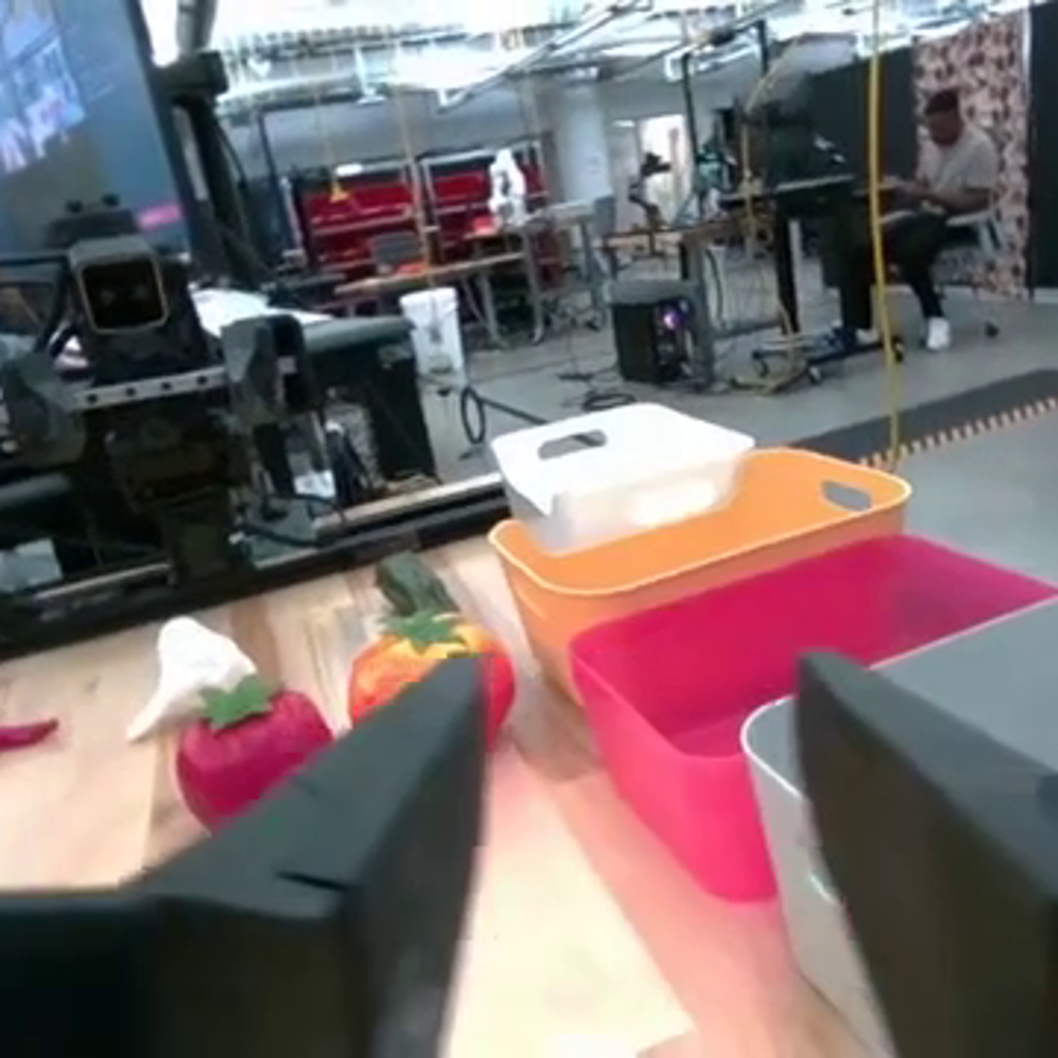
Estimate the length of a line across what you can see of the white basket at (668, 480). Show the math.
Real span ≈ 16.9 cm
Edge pixels: (510, 501), (745, 435)
Span in pixels = √((745 - 510)² + (501 - 435)²) = 244 px
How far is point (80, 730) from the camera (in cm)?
56.0
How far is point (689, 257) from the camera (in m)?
4.892
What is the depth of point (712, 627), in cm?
44.3
